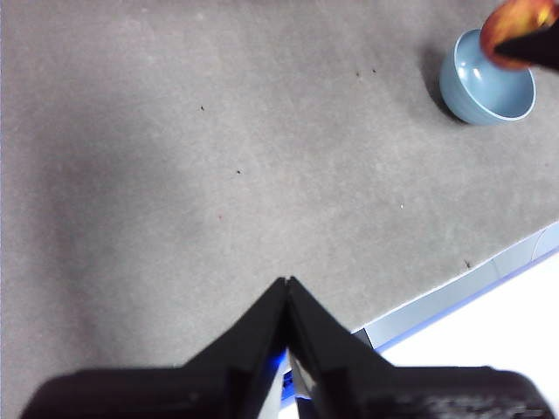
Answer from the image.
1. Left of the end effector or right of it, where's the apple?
Right
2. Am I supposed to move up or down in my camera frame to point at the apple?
Up
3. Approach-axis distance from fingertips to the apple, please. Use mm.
284 mm
